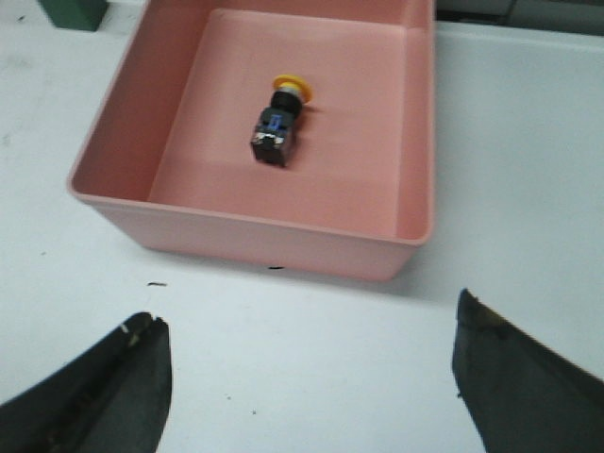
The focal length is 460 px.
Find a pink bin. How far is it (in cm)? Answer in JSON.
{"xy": [166, 167], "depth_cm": 42.3}
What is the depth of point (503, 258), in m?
0.386
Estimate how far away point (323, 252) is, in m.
0.325
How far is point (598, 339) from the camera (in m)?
0.355
